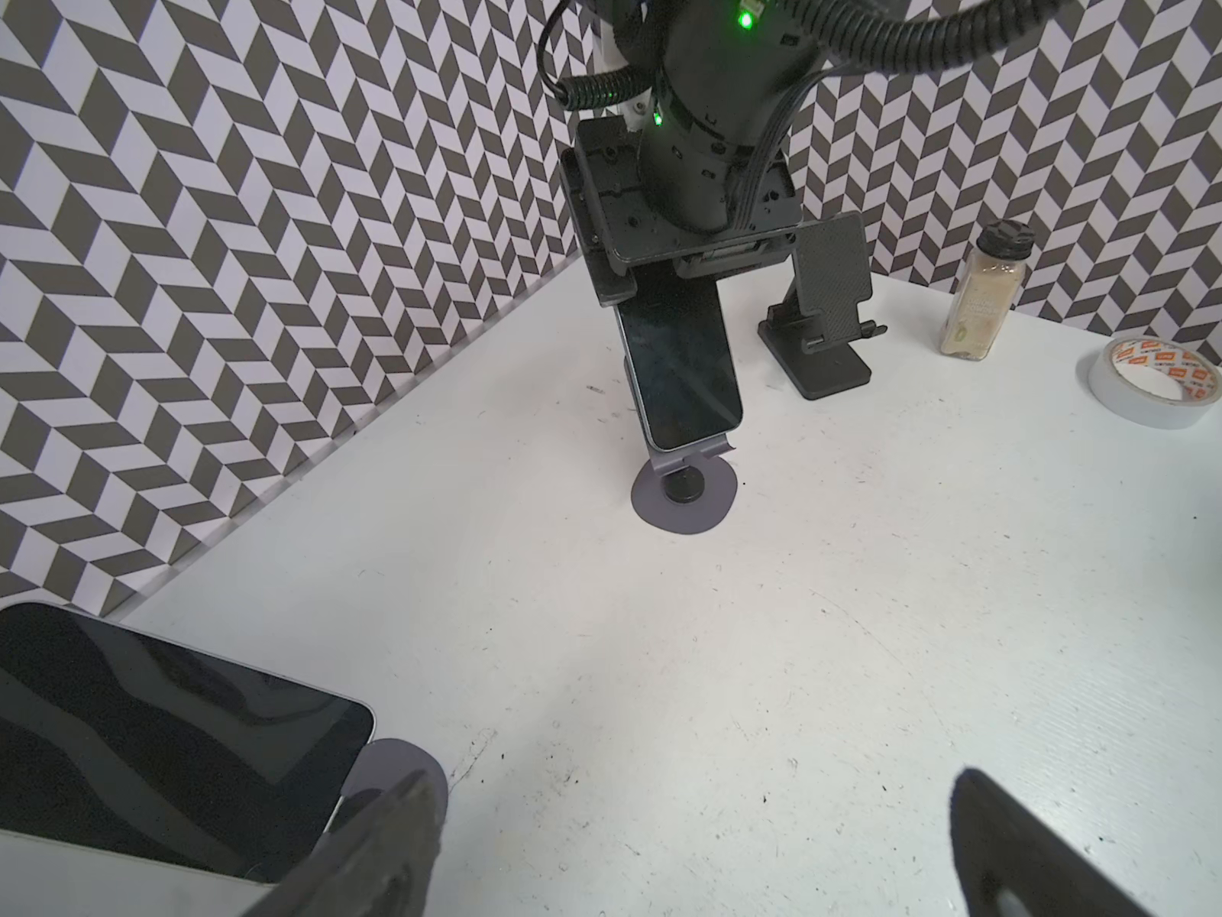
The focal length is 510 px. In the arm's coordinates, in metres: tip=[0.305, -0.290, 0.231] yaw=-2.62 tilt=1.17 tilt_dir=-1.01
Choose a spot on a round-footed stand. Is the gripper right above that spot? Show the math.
Round-footed stand: pixel (719, 502)
Spot straight below the gripper: (718, 907)
Error right in the picture ~ 0.014 m
Error up in the picture ~ 0.240 m
Picture right, in the arm's axes = (cos(yaw), sin(yaw)) = (cos(-2.62), sin(-2.62)) = (-0.867, -0.498)
Picture up, in the arm's axes = (-sin(yaw), cos(yaw)) = (0.498, -0.867)
Move = error right * picture right + error up * picture up = 0.014 * (-0.867, -0.498) + 0.240 * (0.498, -0.867) = (0.107, -0.215) m
New position = tip + move = (0.305, -0.290) + (0.107, -0.215) = (0.412, -0.505) m
Distance to move = sqrt(0.107**2 + (-0.215)**2) = 0.240 m
Lined up (within 0.02 m)? 0.240 >= 0.02, so no
